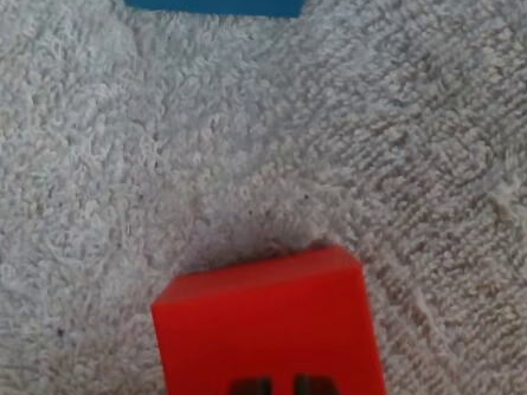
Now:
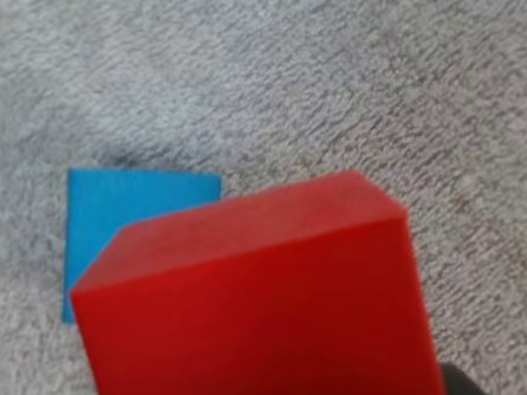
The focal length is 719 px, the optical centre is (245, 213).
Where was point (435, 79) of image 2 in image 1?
out of view
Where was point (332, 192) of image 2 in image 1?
moved
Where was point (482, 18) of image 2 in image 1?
out of view
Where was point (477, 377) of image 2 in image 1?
out of view
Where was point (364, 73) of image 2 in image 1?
out of view
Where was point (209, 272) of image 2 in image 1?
moved
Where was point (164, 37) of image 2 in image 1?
out of view
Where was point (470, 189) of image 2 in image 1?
out of view
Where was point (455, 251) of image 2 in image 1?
out of view
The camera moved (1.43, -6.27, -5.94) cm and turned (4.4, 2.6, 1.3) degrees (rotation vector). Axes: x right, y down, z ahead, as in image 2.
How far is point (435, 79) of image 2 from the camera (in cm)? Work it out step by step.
Match in image 1: out of view, so can't triangulate
Depth ≈ 23.9 cm
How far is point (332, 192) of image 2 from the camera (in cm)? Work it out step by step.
Match in image 1: it moved, so can't triangulate
Depth ≈ 10.2 cm
